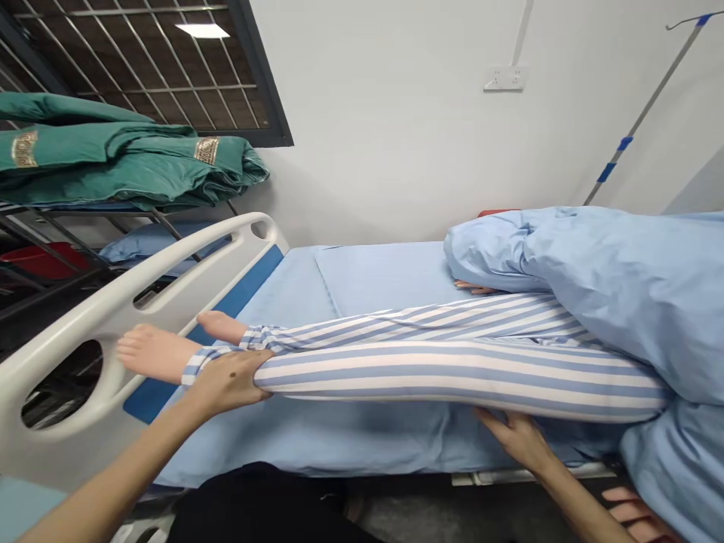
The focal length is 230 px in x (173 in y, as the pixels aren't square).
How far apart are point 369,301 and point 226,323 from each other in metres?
0.357

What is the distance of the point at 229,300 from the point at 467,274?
2.319ft

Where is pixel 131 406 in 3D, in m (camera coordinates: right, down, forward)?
(-0.388, 0.306, 0.466)

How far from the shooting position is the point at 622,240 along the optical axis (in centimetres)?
34.0

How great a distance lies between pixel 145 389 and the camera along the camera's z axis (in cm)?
47.6

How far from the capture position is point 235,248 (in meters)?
0.768

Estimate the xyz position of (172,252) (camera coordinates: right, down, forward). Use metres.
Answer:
(-0.395, -0.055, 0.568)

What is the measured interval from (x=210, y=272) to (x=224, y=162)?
2.473 ft

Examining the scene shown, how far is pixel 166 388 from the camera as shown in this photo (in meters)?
0.487

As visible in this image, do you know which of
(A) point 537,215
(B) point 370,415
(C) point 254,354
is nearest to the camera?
(C) point 254,354

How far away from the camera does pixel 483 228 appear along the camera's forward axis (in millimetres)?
612

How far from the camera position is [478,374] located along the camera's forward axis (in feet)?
0.916

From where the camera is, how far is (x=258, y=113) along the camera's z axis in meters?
1.239

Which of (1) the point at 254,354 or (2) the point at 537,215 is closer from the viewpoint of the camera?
(1) the point at 254,354

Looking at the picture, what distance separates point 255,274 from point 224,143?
0.775 m

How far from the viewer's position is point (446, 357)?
0.295 metres

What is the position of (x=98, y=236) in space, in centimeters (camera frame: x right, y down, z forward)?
(-161.3, -29.1, 173.3)

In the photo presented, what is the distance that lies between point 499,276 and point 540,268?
14.8 cm

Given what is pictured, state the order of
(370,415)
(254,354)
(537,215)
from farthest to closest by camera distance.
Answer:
1. (537,215)
2. (370,415)
3. (254,354)

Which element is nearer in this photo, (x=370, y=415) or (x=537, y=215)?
(x=370, y=415)

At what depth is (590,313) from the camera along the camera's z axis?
33.6 cm

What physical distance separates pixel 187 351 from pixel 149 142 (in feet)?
3.367
